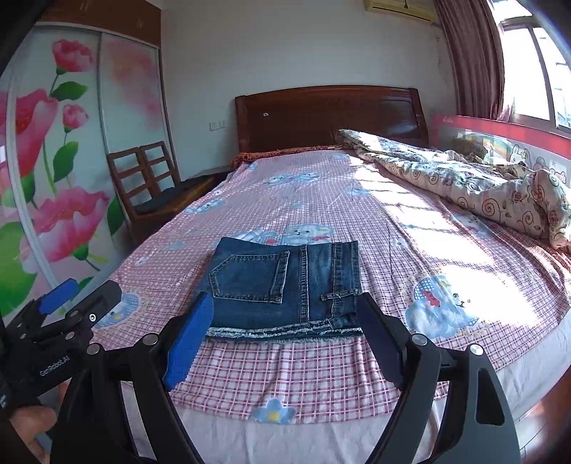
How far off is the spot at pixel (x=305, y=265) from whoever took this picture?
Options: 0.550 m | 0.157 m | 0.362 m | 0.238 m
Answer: 0.362 m
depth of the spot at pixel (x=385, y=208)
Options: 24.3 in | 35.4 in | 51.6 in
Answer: 24.3 in
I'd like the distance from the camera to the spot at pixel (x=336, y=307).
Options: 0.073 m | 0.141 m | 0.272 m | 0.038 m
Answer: 0.272 m
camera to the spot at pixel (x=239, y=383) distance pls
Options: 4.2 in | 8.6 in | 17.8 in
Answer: 8.6 in
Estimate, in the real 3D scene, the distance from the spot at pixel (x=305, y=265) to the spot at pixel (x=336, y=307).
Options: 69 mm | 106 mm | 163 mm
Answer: 106 mm
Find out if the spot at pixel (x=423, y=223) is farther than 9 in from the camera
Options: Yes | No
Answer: Yes
